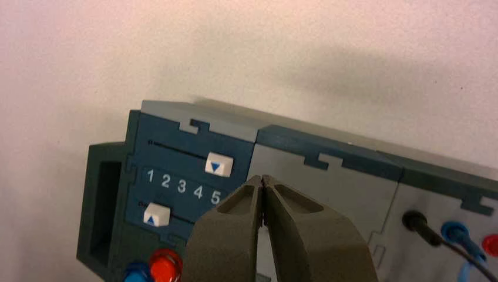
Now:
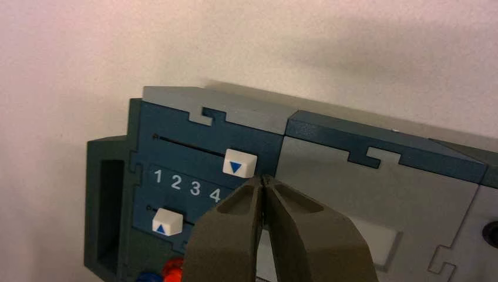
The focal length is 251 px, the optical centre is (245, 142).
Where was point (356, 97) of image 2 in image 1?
[320, 115]
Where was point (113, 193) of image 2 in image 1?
[108, 192]
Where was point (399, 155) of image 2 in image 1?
[341, 160]
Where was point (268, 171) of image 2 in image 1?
[243, 171]
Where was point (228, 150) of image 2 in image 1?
[210, 153]
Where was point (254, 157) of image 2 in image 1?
[231, 159]
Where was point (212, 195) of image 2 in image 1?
[195, 192]
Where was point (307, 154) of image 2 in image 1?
[273, 158]
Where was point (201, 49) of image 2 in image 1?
[191, 70]
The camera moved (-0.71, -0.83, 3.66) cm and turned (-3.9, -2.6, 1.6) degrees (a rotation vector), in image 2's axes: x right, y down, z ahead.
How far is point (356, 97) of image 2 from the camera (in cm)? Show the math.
In image 1: (320, 115)
Lens distortion: small
Without the rotation = (320, 115) rotated by (3.9, 2.6, -1.6) degrees = (332, 95)
Shift in x = 332 - 356 = -24 px
Pixels from centre = 332 - 245 = 87 px
Depth = (focal length · move right - pixels from centre · move ahead) / shift = (251 · (-0.71) - 87 · 3.66) / (-24) = (-178.21 - 318.42) / (-24) = -496.63 / (-24) = 20.7 cm
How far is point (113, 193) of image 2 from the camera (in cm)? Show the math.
In image 1: (108, 192)
Lens distortion: small
Without the rotation = (108, 192) rotated by (3.9, 2.6, -1.6) degrees = (125, 177)
Shift in y = 177 - 193 = -16 px
Pixels from centre = 177 - 142 = 35 px
Depth = (focal length · move down - pixels from centre · move ahead) / shift = (251 · (-0.83) - 35 · 3.66) / (-16) = (-208.33 - 128.1) / (-16) = -336.43 / (-16) = 21.0 cm
